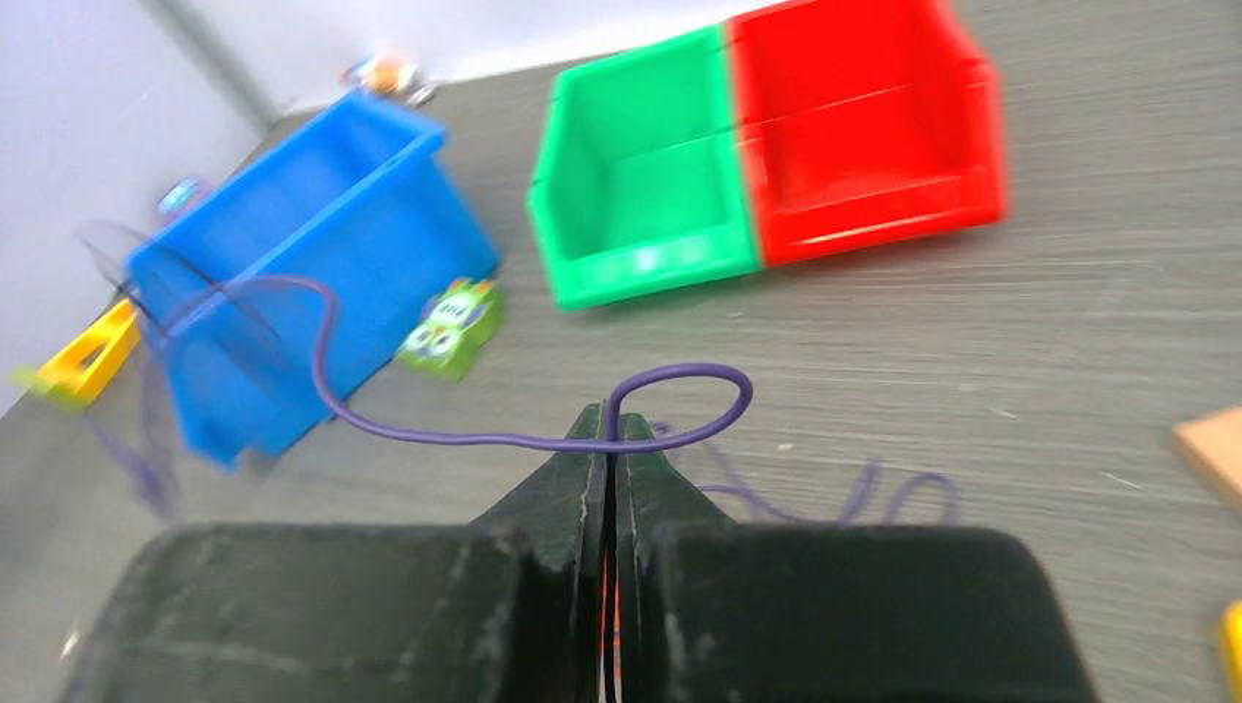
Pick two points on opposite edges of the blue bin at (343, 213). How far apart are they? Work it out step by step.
True span ≈ 19.9 cm
Edges: (168, 381), (445, 175)
Apparent span = √((445 − 168)² + (381 − 175)²) = 345 px
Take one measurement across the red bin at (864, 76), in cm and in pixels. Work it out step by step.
True span ≈ 12.1 cm
Edges: (741, 140), (998, 97)
Apparent span = √((998 − 741)² + (140 − 97)²) = 261 px
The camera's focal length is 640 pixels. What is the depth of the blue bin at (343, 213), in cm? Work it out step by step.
Depth = focal length × true span ÷ apparent span = 640 × 19.9 ÷ 345 = 36.9 cm
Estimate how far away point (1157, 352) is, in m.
0.27
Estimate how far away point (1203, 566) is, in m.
0.22
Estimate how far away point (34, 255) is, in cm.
66.5
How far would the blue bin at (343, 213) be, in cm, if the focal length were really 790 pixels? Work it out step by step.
Depth = focal length × true span ÷ apparent span = 790 × 19.9 ÷ 345 = 45.6 cm
